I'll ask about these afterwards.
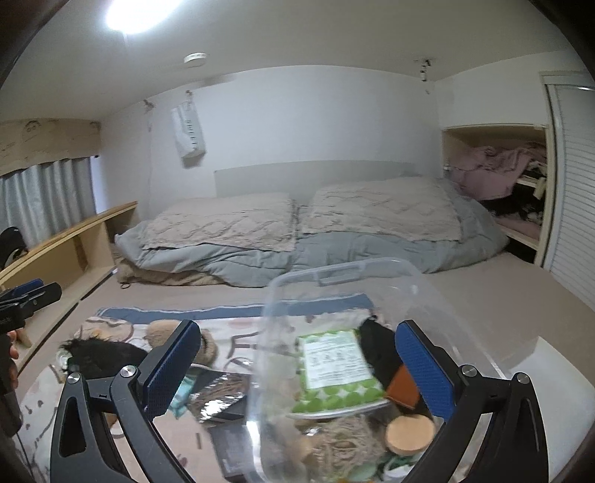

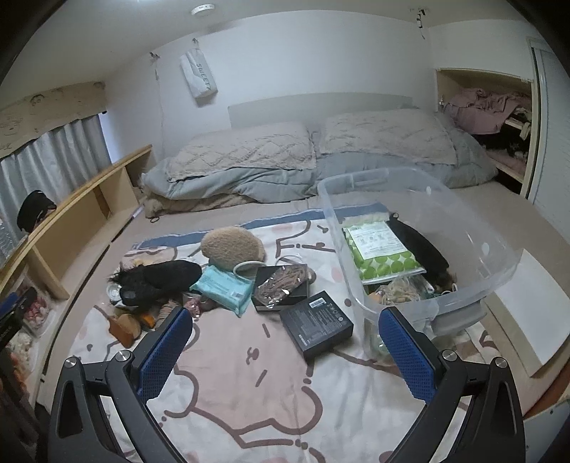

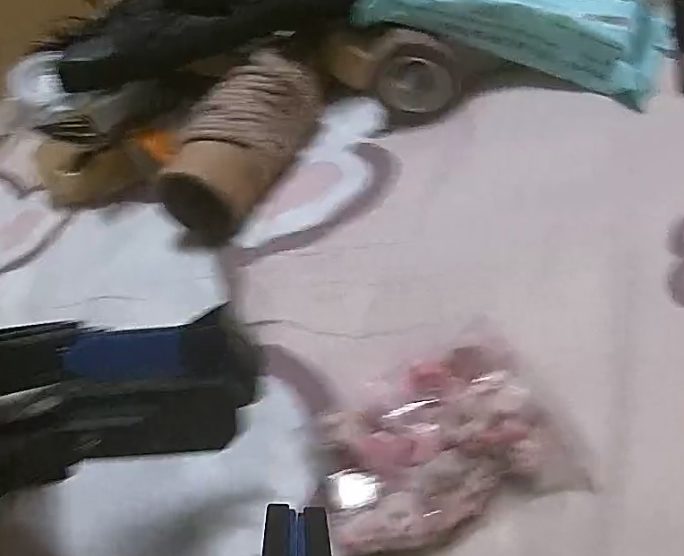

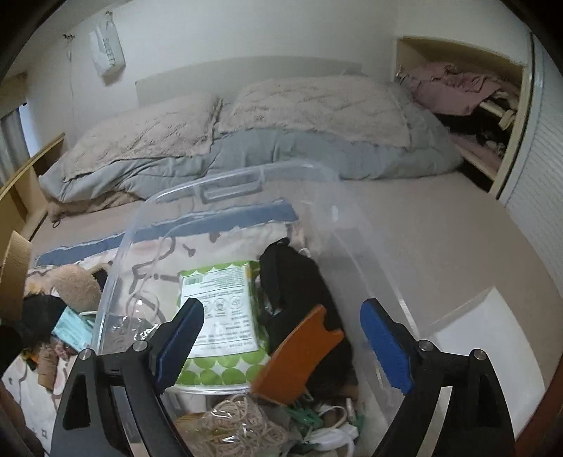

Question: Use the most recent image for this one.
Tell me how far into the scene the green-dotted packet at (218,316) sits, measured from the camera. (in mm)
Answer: 219

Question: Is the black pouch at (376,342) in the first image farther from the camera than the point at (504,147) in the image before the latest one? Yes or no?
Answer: Yes

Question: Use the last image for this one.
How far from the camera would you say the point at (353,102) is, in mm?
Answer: 626

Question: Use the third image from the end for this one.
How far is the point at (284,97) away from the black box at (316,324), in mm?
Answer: 1186

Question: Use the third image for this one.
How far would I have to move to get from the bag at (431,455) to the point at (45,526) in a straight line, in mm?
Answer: 138

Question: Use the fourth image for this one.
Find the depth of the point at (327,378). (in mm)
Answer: 198

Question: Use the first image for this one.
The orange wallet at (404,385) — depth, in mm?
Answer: 258

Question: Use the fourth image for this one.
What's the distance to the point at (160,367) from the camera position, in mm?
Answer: 61

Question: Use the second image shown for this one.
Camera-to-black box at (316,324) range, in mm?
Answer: 356

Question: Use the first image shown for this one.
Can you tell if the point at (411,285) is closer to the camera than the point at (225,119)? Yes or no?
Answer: Yes

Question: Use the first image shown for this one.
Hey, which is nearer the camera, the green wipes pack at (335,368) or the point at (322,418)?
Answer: point at (322,418)

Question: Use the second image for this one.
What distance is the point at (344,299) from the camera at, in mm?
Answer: 446

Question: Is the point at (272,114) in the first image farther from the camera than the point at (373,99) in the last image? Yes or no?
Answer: Yes

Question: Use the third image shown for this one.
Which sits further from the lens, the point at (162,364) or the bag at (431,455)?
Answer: point at (162,364)

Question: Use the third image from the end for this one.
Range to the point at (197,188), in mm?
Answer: 851

